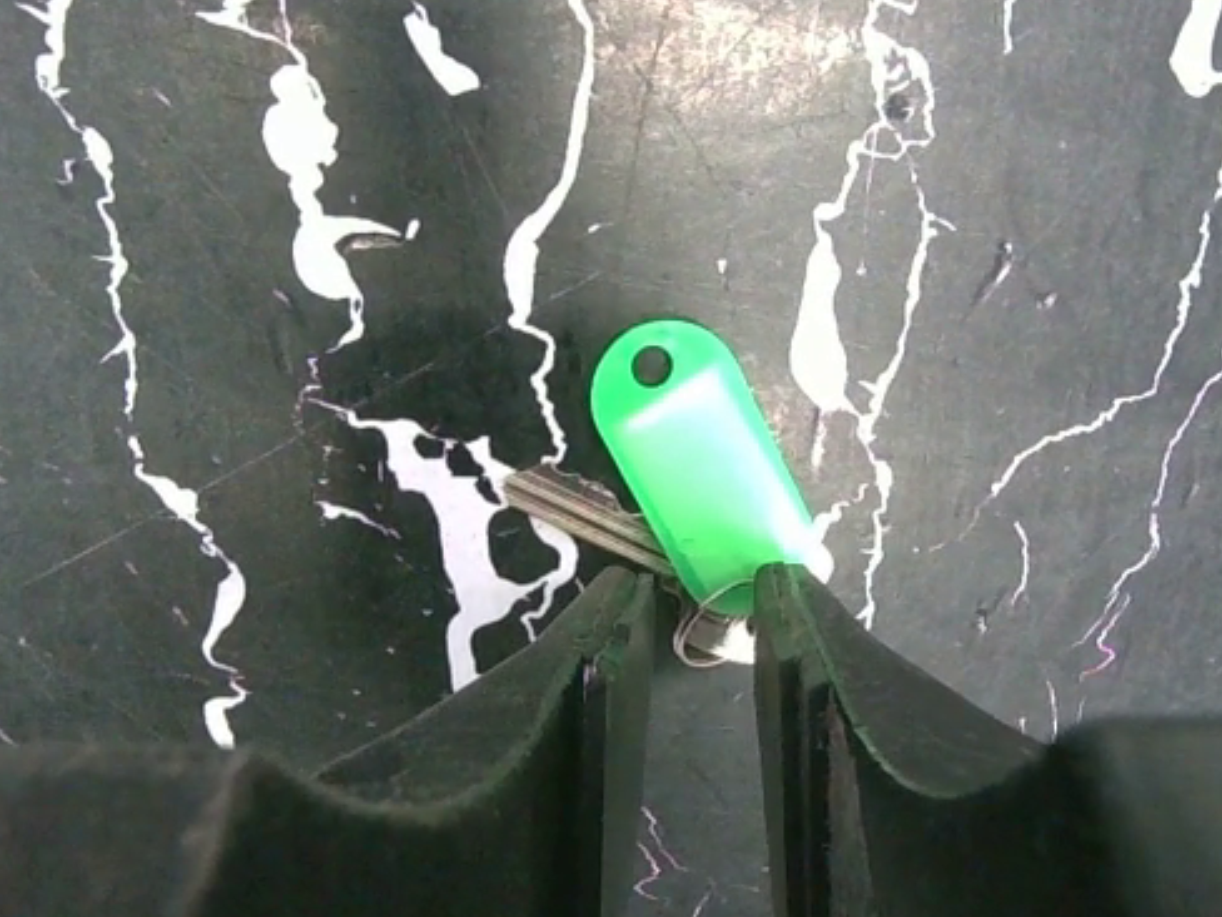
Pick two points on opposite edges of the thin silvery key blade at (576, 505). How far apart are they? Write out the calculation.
Actual size ≈ 2.5 cm
Endpoints: (514, 474), (659, 547)
Apparent size = √((659 - 514)² + (547 - 474)²) = 162 px
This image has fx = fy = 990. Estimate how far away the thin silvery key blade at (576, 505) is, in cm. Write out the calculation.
Distance = focal length · actual size / apparent size = 990 · 2.5 / 162 = 15.3 cm
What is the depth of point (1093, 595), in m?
0.175
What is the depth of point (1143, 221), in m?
0.153
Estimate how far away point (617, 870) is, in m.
0.110
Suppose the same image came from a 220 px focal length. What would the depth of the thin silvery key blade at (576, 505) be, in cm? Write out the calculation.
Distance = focal length · actual size / apparent size = 220 · 2.5 / 162 = 3.4 cm
